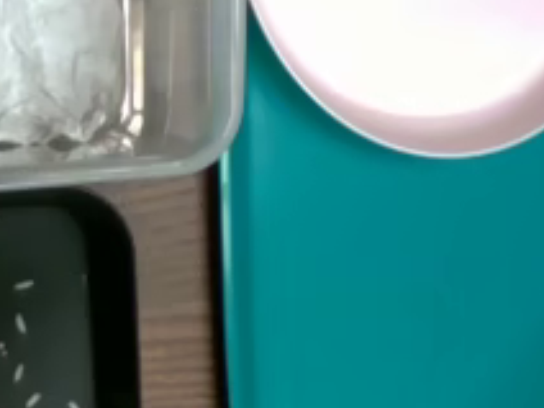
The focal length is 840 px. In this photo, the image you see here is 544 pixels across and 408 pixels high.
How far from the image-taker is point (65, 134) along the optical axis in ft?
0.988

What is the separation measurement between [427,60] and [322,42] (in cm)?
5.0

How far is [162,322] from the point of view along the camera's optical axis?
33.5cm

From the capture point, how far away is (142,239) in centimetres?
33.0

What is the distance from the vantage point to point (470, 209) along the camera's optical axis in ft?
1.248

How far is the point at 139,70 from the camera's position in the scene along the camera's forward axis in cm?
31.5

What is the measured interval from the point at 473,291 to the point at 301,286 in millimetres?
85

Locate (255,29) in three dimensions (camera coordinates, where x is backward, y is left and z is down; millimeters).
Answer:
(-336, 7, -69)

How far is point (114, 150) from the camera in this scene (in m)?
0.311

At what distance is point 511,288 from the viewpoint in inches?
15.41

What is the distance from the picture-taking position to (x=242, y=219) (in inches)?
13.29

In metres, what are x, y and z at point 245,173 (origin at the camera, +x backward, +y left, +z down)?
(-0.339, 0.011, -0.012)

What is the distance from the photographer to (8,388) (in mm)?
312

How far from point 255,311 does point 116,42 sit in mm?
122

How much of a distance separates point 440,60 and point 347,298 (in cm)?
11.1

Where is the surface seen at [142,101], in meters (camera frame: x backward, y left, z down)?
(-0.317, 0.049, -0.039)

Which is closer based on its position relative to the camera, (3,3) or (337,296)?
(3,3)

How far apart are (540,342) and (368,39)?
0.167 meters

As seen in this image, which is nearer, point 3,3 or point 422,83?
point 3,3

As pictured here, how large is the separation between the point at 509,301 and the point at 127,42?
21.1cm
